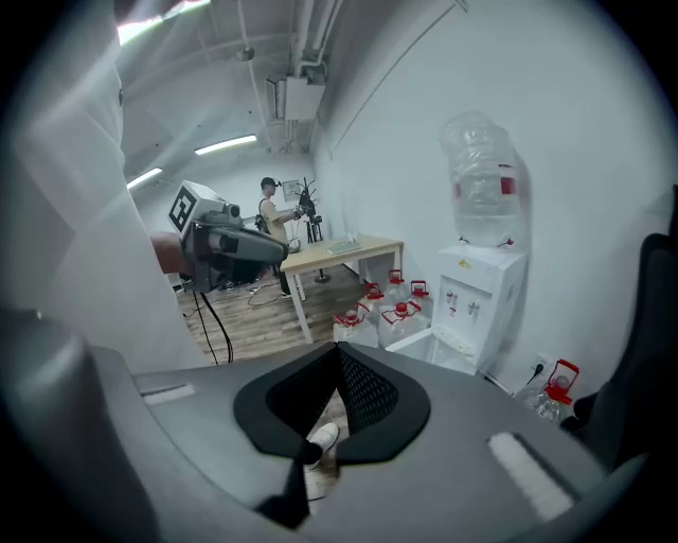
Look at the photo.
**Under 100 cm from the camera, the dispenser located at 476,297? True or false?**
true

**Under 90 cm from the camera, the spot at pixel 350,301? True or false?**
false

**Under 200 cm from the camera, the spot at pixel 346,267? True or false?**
false

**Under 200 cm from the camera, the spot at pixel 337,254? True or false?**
true

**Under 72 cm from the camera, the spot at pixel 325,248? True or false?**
false

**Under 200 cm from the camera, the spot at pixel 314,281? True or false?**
false

